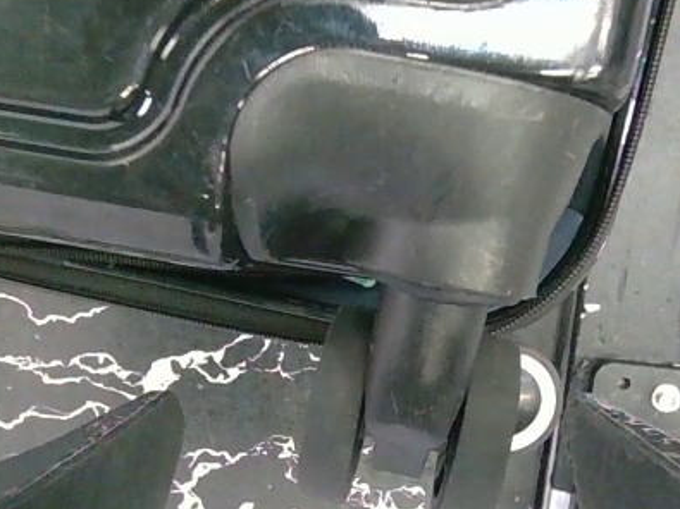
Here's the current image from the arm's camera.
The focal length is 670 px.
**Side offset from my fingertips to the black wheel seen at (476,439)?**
right by 26 mm

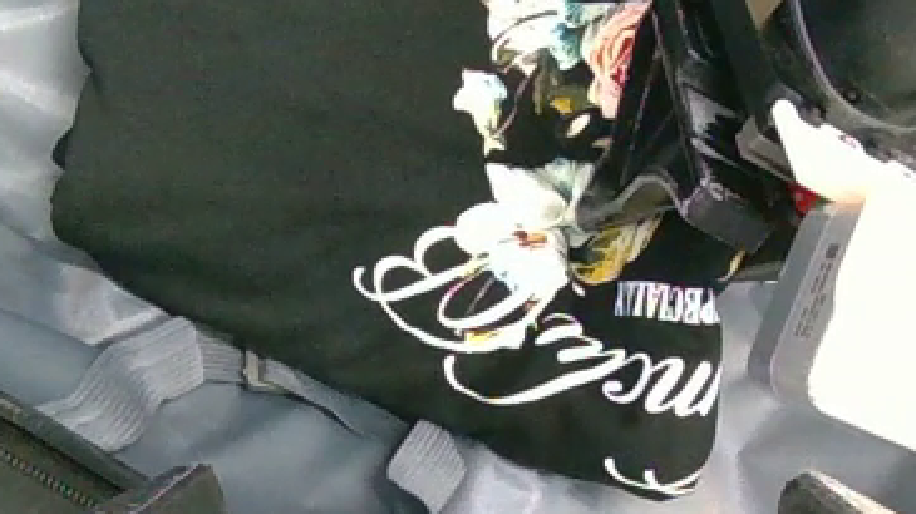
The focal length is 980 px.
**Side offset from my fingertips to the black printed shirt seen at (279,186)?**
left by 71 mm

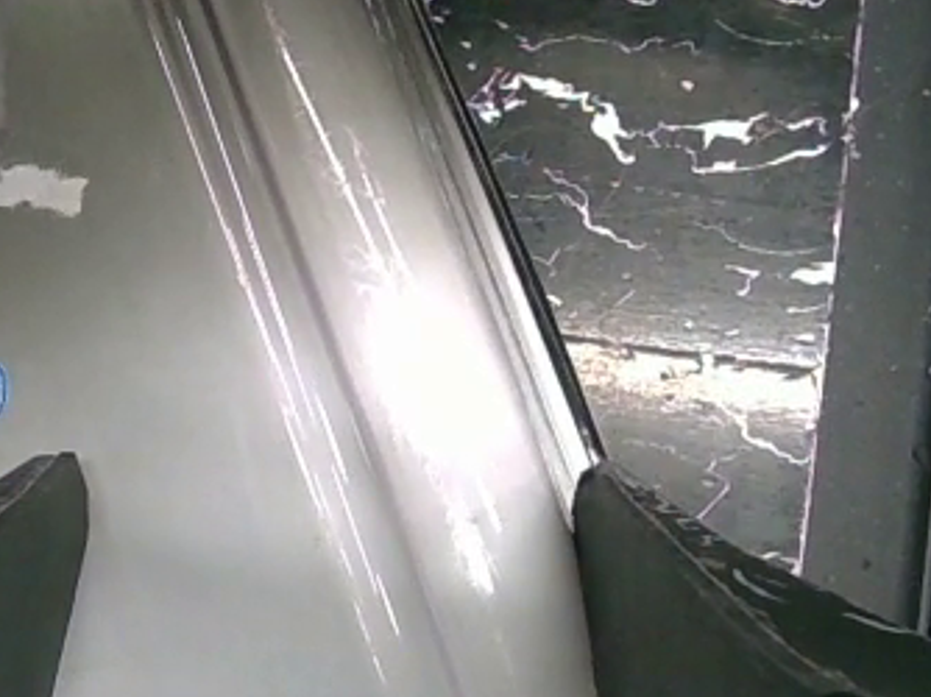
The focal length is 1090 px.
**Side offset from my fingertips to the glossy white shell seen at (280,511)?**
left by 5 mm

